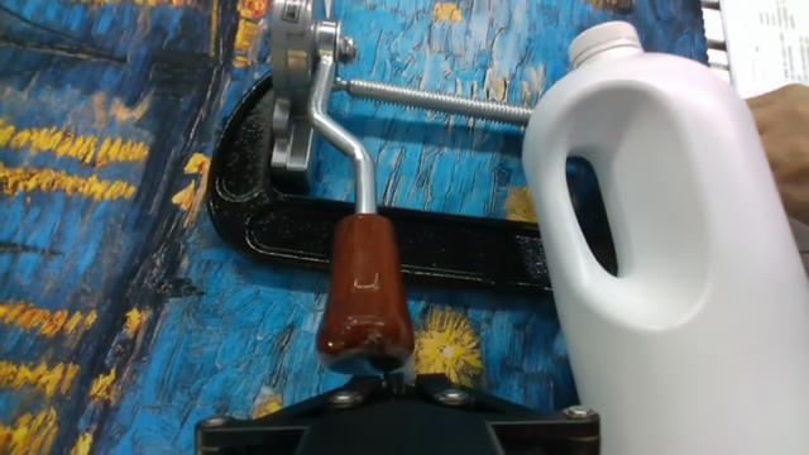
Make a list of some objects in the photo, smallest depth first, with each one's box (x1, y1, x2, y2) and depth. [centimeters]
metal crank with brown handle: [273, 1, 531, 374], 22.8 cm
white plastic jug: [523, 23, 809, 455], 26.8 cm
white paper sheet: [721, 0, 809, 97], 46.4 cm

